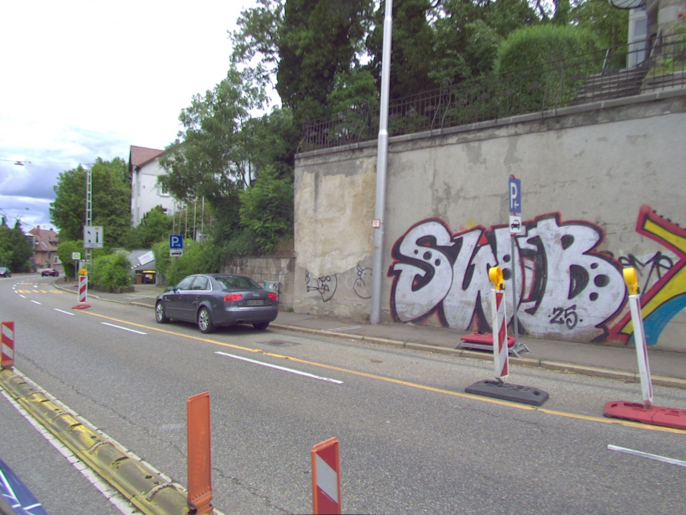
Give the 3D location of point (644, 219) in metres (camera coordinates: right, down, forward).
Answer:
(5.19, -0.63, 7.44)

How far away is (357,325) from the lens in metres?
10.8

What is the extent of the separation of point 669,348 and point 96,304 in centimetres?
2044

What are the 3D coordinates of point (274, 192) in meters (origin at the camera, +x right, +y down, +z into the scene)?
(-2.28, -2.12, 14.21)

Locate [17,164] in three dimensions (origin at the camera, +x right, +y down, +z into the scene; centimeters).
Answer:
(-2204, -613, 2861)

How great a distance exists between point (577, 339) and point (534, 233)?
82.8 inches

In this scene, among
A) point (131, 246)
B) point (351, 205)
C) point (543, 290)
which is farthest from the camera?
point (131, 246)

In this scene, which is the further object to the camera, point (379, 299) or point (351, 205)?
point (351, 205)

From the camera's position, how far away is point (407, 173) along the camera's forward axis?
10464 millimetres

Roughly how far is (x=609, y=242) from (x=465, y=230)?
2.71 m

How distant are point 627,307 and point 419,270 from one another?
418 centimetres

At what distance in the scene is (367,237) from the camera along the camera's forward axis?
11349mm

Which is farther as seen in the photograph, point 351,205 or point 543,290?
point 351,205

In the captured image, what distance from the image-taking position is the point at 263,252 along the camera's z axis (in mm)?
14473

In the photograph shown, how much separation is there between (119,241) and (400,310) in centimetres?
4346

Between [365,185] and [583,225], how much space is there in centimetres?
530

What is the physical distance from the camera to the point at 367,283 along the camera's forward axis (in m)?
11.4

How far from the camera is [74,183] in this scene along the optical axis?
45599 mm

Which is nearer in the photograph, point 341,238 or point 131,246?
point 341,238

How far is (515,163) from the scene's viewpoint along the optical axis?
877 centimetres

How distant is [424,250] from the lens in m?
10.2

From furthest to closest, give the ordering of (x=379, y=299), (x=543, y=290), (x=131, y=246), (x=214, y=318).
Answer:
(x=131, y=246)
(x=379, y=299)
(x=214, y=318)
(x=543, y=290)

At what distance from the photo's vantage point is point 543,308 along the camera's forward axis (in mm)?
8470
